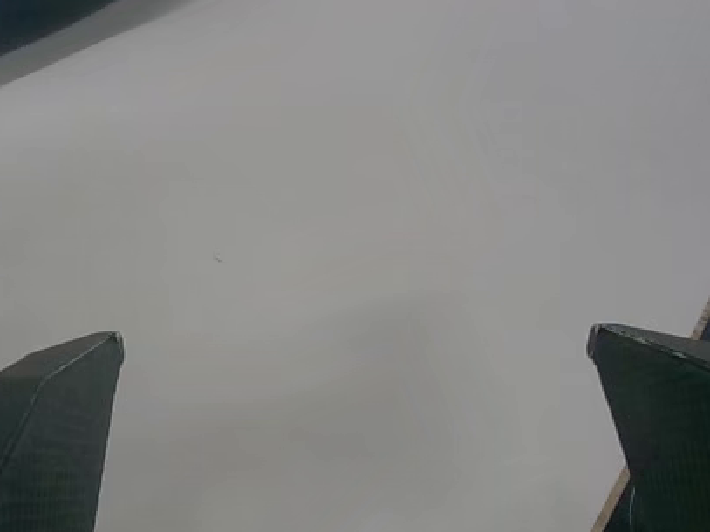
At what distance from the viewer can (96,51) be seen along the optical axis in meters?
0.18

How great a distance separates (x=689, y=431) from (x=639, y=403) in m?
0.01

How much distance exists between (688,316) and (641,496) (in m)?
0.07

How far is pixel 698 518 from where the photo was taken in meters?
0.08

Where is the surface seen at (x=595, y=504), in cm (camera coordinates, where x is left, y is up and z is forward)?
(-4.4, -4.5, 13.0)

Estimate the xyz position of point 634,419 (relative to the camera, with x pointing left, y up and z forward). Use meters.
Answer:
(-0.036, -0.020, 0.093)

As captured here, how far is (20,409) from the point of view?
0.213 feet

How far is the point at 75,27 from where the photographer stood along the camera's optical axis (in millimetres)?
179

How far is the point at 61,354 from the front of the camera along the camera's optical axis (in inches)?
3.20

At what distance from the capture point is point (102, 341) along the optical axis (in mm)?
90

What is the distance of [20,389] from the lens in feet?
0.22

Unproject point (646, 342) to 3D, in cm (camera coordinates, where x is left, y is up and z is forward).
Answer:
(-3.7, -1.0, 9.1)

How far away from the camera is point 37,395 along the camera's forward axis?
0.220 feet

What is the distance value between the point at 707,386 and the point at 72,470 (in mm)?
71

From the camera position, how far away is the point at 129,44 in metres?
0.18
